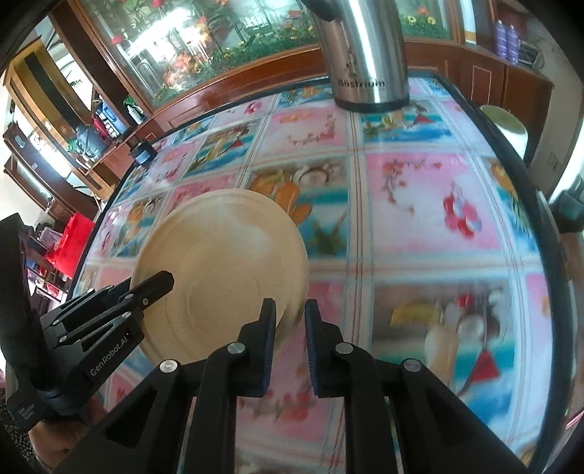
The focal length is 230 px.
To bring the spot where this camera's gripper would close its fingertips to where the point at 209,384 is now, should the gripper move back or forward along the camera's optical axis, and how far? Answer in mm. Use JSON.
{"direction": "back", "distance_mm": 72}

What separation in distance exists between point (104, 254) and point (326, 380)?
468 millimetres

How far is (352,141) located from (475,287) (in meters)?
0.210

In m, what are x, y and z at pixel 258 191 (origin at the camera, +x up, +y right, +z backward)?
(0.063, -0.036, -0.251)

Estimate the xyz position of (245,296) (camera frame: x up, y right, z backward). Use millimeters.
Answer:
(-38, -34, -167)

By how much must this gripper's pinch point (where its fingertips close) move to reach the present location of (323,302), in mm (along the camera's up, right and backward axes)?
(-5, 24, -36)

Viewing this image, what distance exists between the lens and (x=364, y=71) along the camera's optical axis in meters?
0.215

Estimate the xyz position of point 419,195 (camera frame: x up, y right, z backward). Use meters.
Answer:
(0.048, 0.120, -0.181)

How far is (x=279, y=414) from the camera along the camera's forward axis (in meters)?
0.131

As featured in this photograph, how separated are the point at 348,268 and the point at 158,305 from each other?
158mm

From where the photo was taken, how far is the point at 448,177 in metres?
0.179

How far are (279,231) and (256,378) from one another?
0.098m

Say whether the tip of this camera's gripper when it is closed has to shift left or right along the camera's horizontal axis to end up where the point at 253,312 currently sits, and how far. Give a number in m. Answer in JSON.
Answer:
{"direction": "left", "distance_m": 0.029}

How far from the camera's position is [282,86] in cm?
39.9

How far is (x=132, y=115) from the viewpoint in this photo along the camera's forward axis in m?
1.027

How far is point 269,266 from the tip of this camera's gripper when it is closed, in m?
0.044

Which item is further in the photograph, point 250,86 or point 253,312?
point 250,86

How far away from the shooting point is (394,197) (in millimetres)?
189

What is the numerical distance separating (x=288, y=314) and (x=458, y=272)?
0.134m

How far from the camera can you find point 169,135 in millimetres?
507

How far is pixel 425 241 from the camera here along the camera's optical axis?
15.9 cm

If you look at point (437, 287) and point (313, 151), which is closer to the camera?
point (437, 287)

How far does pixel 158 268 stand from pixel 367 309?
6.69 inches

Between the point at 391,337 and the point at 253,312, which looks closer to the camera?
the point at 391,337

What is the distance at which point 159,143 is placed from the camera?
0.510 m

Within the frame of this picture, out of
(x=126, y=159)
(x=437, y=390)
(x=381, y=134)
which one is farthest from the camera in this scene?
(x=126, y=159)

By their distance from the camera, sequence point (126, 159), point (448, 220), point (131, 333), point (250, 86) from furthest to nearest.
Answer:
point (126, 159), point (250, 86), point (448, 220), point (131, 333)
